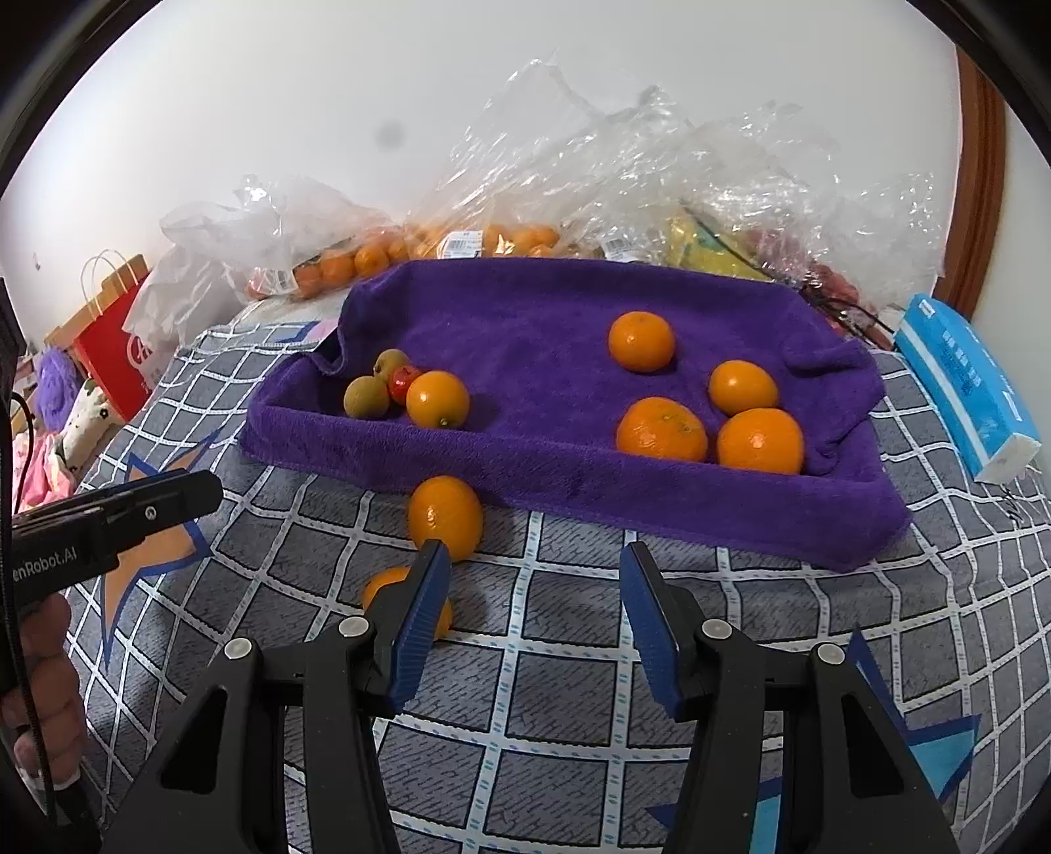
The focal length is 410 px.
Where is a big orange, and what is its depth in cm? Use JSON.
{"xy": [443, 505], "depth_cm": 15.8}
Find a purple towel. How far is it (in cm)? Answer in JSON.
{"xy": [519, 327], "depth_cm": 28.6}
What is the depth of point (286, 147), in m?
0.367
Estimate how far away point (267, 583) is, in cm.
15.6
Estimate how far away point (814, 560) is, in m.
0.146
